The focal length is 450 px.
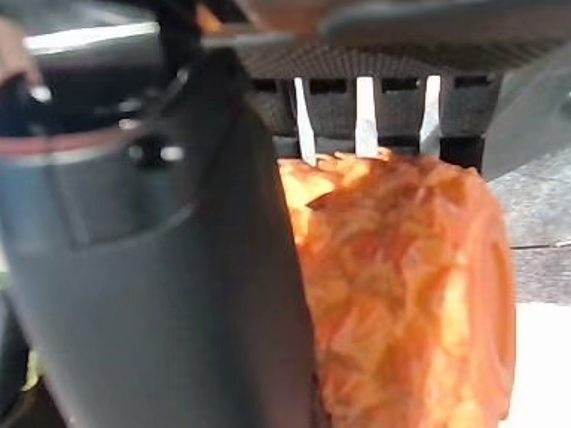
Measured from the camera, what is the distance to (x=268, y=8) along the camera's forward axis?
55 millimetres

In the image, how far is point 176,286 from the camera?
0.183 feet

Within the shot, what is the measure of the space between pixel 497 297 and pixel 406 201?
32 millimetres

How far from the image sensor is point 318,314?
0.086 metres

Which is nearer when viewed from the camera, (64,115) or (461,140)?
(64,115)

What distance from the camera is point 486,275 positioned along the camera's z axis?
9.4 cm

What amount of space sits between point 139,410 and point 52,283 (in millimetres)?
21

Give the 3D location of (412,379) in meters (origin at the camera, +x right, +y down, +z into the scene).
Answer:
(0.025, 0.032, 0.085)

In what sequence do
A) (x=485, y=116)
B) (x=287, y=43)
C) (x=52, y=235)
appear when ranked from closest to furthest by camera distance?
(x=52, y=235) < (x=287, y=43) < (x=485, y=116)

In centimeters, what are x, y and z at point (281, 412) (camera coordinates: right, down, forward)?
(0.0, 3.1, 7.1)

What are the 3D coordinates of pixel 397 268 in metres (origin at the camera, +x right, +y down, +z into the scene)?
(0.022, 0.011, 0.087)

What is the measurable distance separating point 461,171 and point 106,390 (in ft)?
0.258

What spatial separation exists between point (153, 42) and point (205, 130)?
0.011 m

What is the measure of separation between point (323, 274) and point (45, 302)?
0.159ft

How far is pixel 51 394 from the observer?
0.152m

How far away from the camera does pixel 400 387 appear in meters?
0.085

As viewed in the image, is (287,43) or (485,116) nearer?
(287,43)

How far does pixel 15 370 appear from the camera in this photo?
145 mm

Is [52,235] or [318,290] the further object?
[318,290]

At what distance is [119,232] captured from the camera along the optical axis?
52 mm

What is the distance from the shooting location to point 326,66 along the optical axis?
0.268 feet

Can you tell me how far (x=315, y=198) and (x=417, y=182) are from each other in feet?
0.078

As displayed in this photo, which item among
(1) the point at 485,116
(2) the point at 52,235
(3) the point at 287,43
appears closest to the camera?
(2) the point at 52,235
